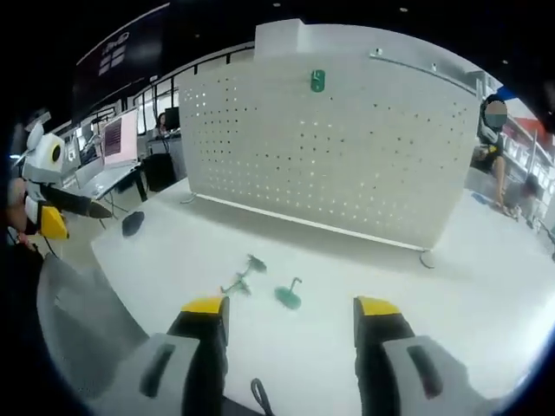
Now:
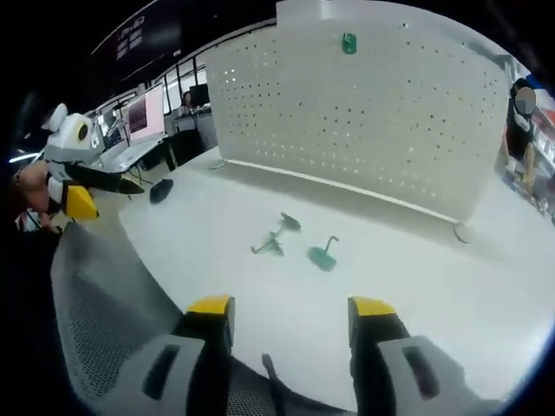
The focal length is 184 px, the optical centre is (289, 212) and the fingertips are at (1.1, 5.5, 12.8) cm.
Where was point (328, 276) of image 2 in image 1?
[294, 314]
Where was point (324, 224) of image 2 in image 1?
[288, 265]
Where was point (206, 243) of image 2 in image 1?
[178, 281]
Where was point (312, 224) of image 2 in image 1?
[277, 264]
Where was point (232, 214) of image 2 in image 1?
[201, 253]
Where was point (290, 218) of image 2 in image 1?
[256, 259]
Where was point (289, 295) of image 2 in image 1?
[258, 333]
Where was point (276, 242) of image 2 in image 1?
[244, 282]
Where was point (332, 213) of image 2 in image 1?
[296, 252]
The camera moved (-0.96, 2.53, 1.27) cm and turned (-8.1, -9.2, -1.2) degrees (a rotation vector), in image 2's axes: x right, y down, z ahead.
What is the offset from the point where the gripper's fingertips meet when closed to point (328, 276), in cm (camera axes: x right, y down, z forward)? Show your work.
In image 1: (294, 314)
Lens distortion: too large to triangulate
Estimated depth ~ 24.1 cm
Right of the camera ~ 5.4 cm
Down from the camera ~ 8.8 cm
From the fingertips = (right, down, depth) - fingertips = (5.4, 8.8, 24.1) - (1.1, 5.5, 12.8) = (4.3, 3.3, 11.3) cm
Would the fingertips close on that exact spot? no
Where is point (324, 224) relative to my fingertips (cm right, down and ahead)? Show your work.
In image 1: (288, 265)
Lens distortion: small
Corrected for the turn = (288, 265) rotated by (8.1, 9.2, 1.2) degrees = (317, 238)
Parallax in y = 238 - 224 = 14 px
Pixels from centre = 238 - 212 = 26 px
Depth = (focal length * move down - pixels from centre * move ahead) / parallax = (184 * 2.53 - 26 * 1.27) / 14 = (465.52 - 33.02) / 14 = 432.5 / 14 = 30.9 cm
Right of the camera = (x - centre x) * depth / focal length = (324 - 289) * 30.9 / 184 = 5.9 cm
Down from the camera = (y - centre y) * depth / focal length = (224 - 212) * 30.9 / 184 = 2.0 cm
From the fingertips = (right, down, depth) - fingertips = (5.9, 2.0, 30.9) - (1.1, 5.5, 12.8) = (4.8, -3.5, 18.1) cm
Would the fingertips close on that exact spot? no
